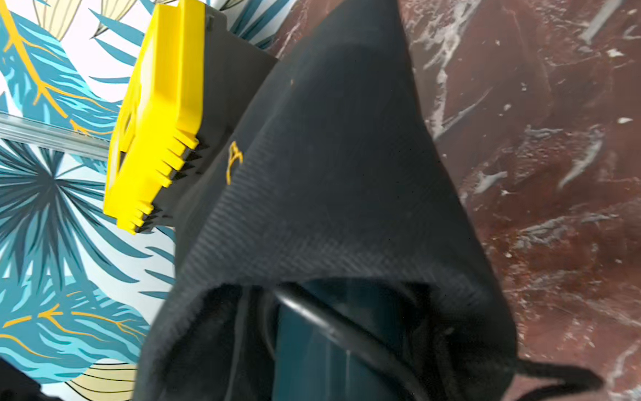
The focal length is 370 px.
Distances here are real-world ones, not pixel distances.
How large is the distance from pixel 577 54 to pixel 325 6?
34.8 cm

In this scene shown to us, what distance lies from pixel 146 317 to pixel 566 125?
2.583 ft

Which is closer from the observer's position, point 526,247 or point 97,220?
point 526,247

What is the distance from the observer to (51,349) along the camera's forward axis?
650 millimetres

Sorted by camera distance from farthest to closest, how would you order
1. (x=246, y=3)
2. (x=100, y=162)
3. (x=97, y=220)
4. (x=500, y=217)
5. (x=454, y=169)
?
(x=100, y=162)
(x=97, y=220)
(x=246, y=3)
(x=454, y=169)
(x=500, y=217)

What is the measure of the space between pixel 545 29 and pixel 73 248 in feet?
2.718

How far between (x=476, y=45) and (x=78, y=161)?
0.827 meters

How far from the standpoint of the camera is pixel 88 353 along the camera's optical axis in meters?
0.679

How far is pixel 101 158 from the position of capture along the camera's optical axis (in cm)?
84.9

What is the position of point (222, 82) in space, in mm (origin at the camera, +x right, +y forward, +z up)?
(-116, 467, 129)

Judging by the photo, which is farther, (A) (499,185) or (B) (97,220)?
(B) (97,220)

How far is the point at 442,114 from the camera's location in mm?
322

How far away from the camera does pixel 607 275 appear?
0.660 feet

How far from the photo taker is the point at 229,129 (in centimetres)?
45.5

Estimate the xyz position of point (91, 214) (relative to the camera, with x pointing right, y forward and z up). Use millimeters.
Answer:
(-477, 793, -32)

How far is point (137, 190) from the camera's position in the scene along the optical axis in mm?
550

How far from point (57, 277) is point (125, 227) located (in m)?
0.193

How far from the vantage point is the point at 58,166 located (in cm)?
79.9

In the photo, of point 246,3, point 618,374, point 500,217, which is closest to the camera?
point 618,374

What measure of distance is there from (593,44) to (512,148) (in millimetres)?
72

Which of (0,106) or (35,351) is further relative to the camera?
(0,106)

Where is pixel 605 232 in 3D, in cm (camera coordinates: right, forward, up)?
(16.5, 20.7, -1.8)

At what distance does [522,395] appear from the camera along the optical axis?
0.715ft
